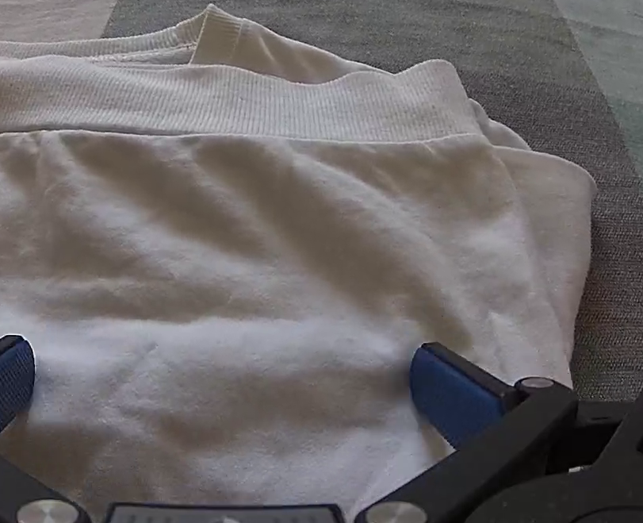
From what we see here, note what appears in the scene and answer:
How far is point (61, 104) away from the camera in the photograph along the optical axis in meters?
0.19

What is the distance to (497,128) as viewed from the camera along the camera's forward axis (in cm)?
21.8

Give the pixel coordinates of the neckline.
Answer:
(70, 48)

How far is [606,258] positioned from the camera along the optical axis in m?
0.20

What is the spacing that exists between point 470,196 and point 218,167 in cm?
8.2

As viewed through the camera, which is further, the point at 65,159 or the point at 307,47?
the point at 307,47

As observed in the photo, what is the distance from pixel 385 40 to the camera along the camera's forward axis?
0.26 m

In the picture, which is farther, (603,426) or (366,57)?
(366,57)

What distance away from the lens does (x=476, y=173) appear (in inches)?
7.46

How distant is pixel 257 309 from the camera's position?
0.16 m

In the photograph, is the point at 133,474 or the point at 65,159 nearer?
the point at 133,474

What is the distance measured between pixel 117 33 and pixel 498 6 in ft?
0.65

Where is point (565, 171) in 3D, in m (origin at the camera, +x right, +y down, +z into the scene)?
(0.090, -0.030, 0.202)

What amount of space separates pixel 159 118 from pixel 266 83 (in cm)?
4.6

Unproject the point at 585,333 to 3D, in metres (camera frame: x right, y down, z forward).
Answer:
(0.091, 0.026, 0.188)

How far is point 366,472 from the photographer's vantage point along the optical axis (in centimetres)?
14.4

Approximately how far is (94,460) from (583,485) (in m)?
0.12

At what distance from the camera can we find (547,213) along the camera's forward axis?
19.0cm
